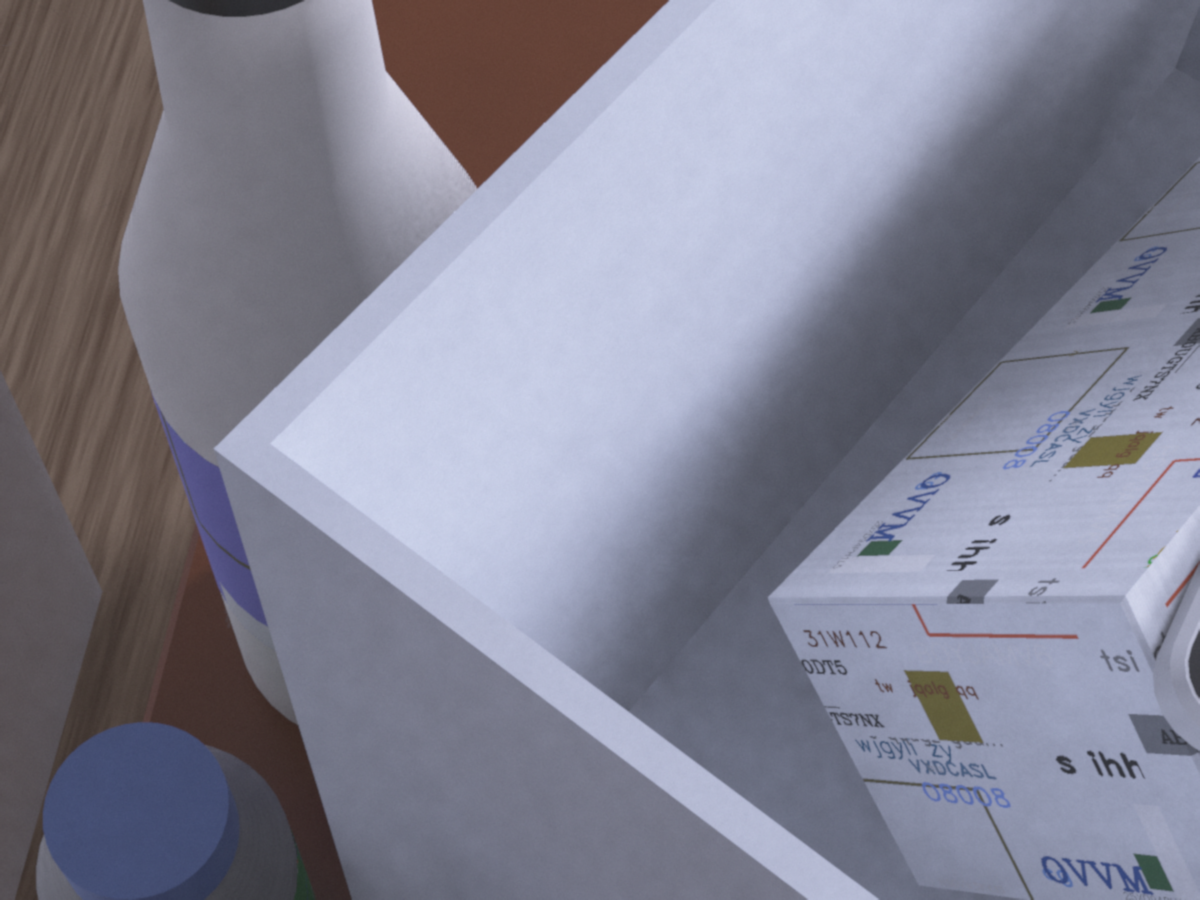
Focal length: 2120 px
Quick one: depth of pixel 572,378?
Roughly 11.7 in
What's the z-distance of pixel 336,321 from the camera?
Roughly 12.3 in
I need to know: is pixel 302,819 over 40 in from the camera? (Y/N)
N
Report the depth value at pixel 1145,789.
Roughly 12.7 in
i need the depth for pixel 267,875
Roughly 14.3 in
